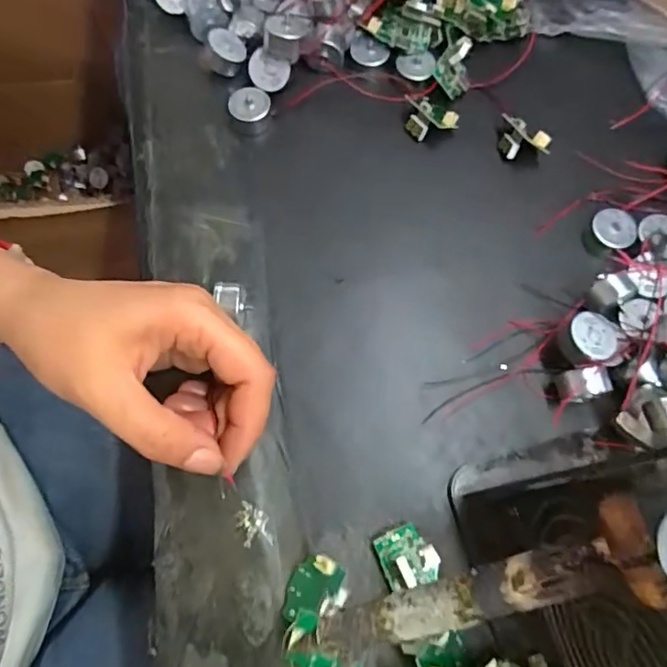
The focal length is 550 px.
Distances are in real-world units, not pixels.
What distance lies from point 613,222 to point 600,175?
0.115 feet

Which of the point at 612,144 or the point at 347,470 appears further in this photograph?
the point at 612,144

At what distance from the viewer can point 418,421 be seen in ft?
0.873

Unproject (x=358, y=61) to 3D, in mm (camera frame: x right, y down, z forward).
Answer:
(15, -165, 333)

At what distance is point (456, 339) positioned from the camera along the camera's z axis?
0.943 feet

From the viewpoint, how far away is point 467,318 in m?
0.293

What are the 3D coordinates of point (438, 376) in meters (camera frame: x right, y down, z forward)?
(0.053, 0.022, 0.278)

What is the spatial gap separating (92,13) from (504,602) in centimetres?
62.7

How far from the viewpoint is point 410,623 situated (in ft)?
0.485

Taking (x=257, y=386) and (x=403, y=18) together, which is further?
(x=403, y=18)

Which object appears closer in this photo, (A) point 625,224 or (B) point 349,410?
(B) point 349,410

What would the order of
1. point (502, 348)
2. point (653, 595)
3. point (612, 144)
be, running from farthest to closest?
point (612, 144) → point (502, 348) → point (653, 595)

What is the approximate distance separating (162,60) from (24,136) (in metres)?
0.442

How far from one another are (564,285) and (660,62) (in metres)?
0.171

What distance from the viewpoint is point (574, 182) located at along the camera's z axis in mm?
313

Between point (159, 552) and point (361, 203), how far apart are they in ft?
0.669

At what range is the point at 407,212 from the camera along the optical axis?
308 mm

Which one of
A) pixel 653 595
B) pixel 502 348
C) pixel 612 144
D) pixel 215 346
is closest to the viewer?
pixel 653 595

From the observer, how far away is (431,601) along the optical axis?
146 mm

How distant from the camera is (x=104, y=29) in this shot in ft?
1.833

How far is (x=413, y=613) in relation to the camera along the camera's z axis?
5.82 inches

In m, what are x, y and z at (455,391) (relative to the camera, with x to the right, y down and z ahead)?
(0.061, 0.029, 0.276)

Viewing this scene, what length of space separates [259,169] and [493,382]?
0.173m
